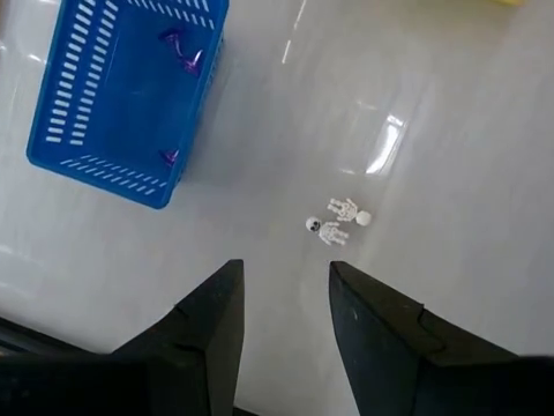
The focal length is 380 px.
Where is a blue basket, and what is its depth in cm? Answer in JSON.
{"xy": [120, 102], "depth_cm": 31.3}
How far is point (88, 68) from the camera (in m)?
0.293
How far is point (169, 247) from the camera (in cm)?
32.8
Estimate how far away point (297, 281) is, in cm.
31.7
